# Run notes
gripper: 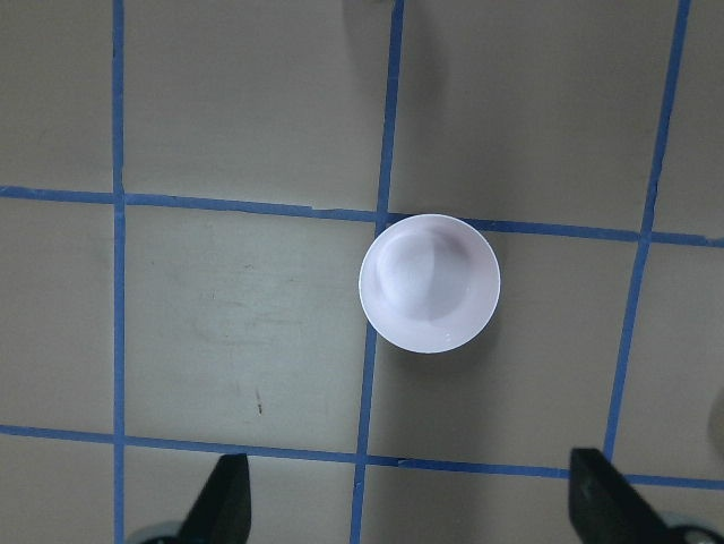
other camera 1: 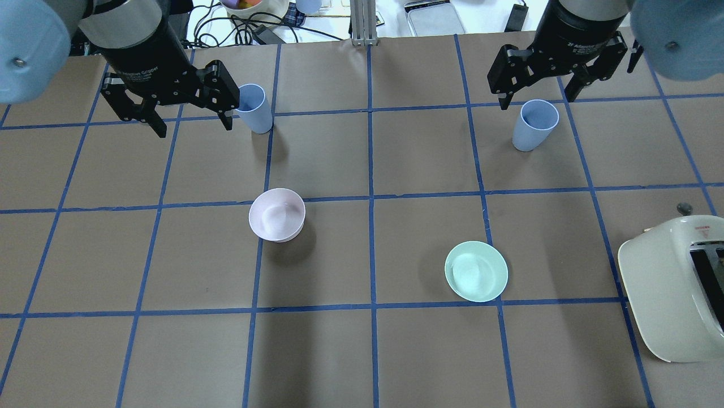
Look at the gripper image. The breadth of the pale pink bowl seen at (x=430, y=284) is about 4.7 in.
